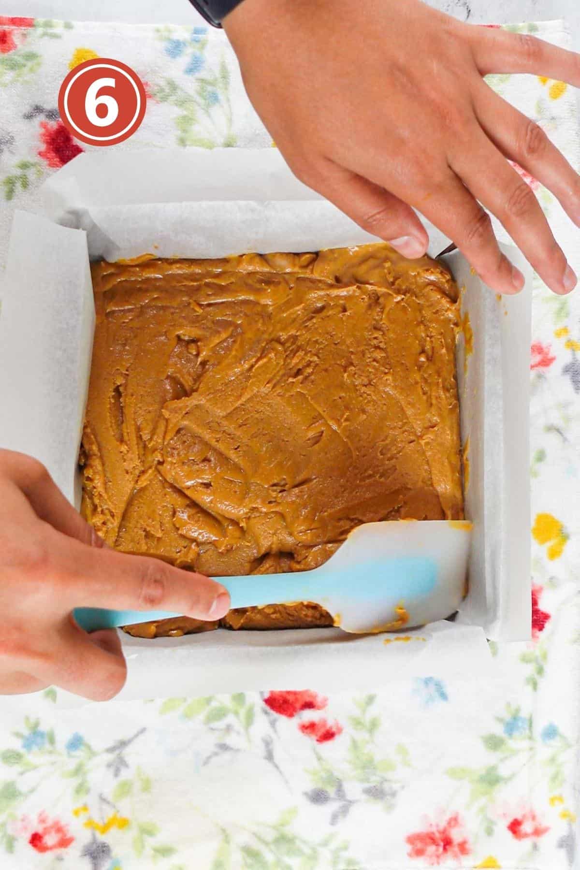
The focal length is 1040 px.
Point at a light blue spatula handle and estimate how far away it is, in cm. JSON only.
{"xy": [302, 590], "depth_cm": 53.5}
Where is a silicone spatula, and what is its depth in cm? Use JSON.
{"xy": [353, 582], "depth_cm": 53.7}
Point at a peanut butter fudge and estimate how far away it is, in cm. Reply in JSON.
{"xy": [268, 412], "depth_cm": 56.4}
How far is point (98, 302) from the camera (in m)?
0.576
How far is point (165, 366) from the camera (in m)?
0.566
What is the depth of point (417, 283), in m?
0.579
